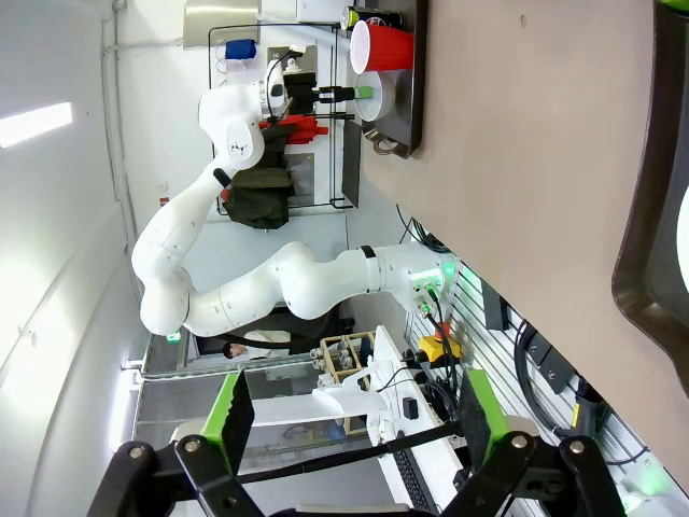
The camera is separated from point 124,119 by 342 cm.
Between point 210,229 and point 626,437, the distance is 477 cm.
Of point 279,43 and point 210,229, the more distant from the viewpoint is point 210,229.
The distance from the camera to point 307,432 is 312 cm.
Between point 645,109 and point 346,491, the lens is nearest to point 645,109.
